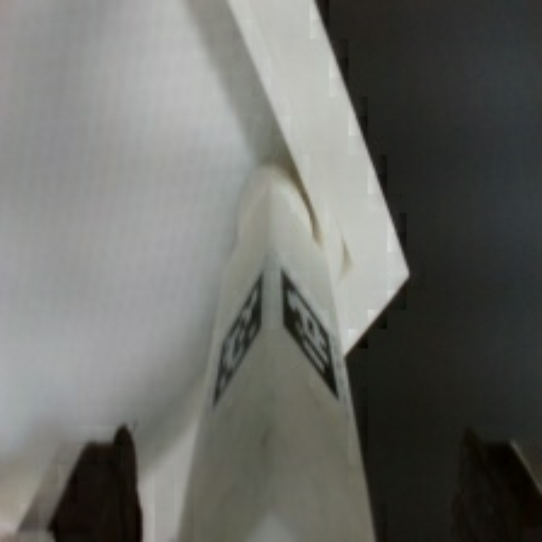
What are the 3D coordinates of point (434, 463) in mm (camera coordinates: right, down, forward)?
(101, 70, 242)

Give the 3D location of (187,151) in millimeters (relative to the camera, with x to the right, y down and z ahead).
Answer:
(-42, -31, 184)

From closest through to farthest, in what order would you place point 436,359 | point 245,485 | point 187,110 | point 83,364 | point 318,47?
1. point 245,485
2. point 318,47
3. point 187,110
4. point 83,364
5. point 436,359

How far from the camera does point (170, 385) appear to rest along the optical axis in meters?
0.21

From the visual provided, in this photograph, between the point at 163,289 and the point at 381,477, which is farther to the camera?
the point at 381,477

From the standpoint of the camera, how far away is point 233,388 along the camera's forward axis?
0.10 metres

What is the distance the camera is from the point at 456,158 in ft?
0.67

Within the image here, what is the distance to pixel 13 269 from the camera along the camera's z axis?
18.7 cm

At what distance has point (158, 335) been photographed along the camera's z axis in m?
0.20

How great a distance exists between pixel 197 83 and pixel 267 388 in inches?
4.81

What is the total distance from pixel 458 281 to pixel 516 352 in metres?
0.05

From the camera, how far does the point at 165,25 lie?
0.563 ft

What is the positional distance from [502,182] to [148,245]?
18.9cm

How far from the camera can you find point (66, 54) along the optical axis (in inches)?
6.68

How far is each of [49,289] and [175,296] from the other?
61 millimetres

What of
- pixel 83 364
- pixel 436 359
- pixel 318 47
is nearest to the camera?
pixel 318 47

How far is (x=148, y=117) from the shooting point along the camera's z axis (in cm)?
17.9

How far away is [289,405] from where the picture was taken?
8.0cm

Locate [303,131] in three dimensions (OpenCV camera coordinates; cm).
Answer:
(1.2, -3.2, 16.2)

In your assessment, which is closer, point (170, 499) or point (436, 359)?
point (170, 499)

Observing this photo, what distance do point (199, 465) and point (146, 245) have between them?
11.4 cm

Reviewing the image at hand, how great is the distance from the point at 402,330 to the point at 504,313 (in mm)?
62

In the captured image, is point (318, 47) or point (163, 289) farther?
point (163, 289)
